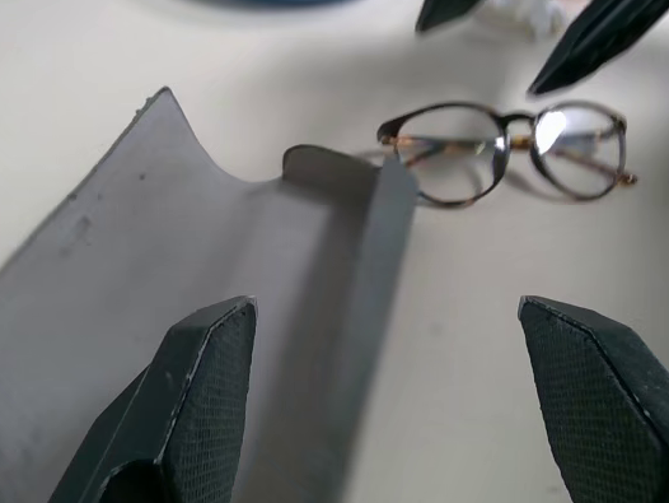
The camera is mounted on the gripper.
Q1. Say how far the case at (188, 330) is from pixel (489, 99). A rough figure will do.
A1. Approx. 24 centimeters.

Q2. What depth would a depth sensor at the camera report for the case at (188, 330)? A rough figure will do.
A2. Approx. 8 centimeters.

Q3. Which is the closer of the two, pixel (489, 99) or pixel (333, 250)?
A3. Pixel (333, 250).

Q4. How far is pixel (310, 66) to pixel (447, 141)? A rough figure will do.
A4. Approx. 10 centimeters.

Q5. I'm trying to tell which is farther from the camera, pixel (345, 8) or pixel (447, 141).
A5. Pixel (345, 8).

